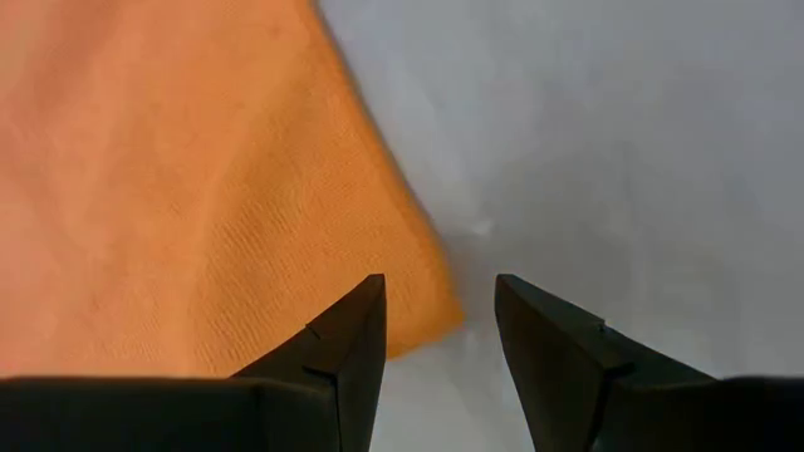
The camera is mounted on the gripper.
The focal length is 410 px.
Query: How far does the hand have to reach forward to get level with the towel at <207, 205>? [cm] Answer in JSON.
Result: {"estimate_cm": 4.6}
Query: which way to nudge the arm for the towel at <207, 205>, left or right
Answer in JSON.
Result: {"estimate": "left"}
